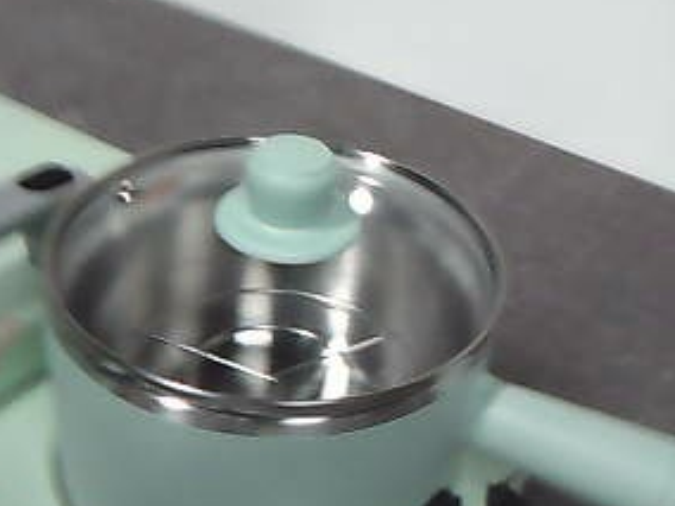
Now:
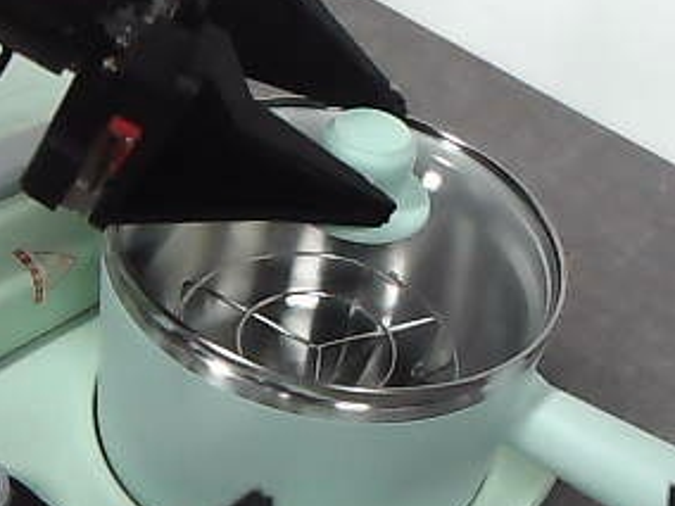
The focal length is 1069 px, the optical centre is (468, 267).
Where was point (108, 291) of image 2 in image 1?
[55, 348]
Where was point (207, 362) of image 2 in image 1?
[160, 398]
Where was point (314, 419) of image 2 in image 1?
[273, 439]
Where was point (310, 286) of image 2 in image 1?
[257, 321]
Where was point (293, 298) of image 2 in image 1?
[242, 334]
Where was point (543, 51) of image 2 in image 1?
[471, 75]
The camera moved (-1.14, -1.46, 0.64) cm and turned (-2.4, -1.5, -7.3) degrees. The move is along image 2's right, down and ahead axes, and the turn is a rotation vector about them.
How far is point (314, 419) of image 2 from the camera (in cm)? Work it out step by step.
Same point in image 1: (273, 439)
Lens distortion: small
With the camera's turn undone = (273, 439) rotated by (2.4, 1.5, 7.3) degrees = (285, 369)
Parallax in y = 369 - 419 = -50 px
Pixels from centre = 369 - 267 = 102 px
Depth = (focal length × move down - pixels from centre × move ahead) / parallax = (1069 × (-1.46) - 102 × 0.64) / (-50) = (-1560.74 - 65.28) / (-50) = -1626.02 / (-50) = 32.5 cm
